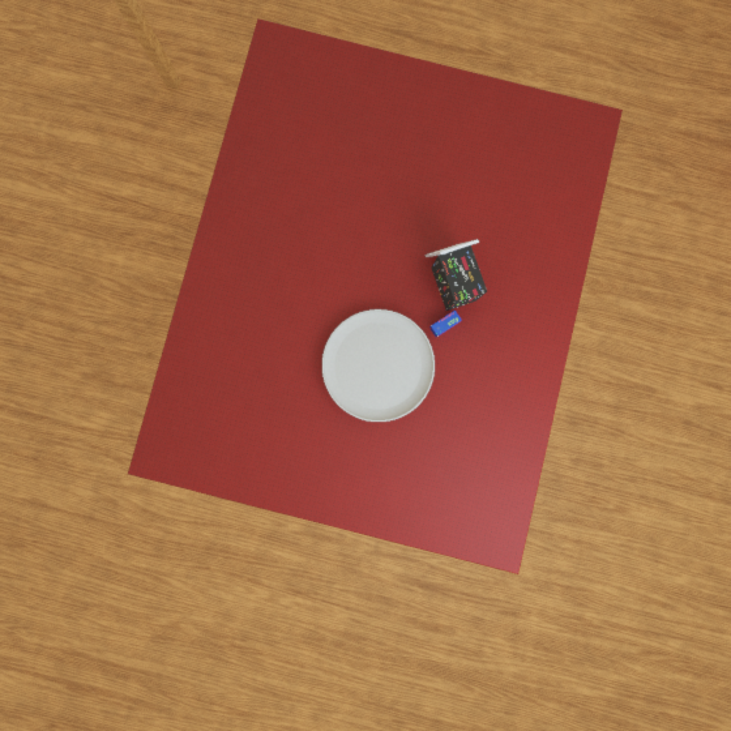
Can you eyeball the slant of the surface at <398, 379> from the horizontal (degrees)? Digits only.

0

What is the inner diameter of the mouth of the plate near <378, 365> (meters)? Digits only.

0.20

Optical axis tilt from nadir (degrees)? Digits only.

4

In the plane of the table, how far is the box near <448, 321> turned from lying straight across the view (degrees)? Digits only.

33

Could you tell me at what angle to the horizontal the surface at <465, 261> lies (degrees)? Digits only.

0

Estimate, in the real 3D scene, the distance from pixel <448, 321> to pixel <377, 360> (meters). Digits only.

0.14

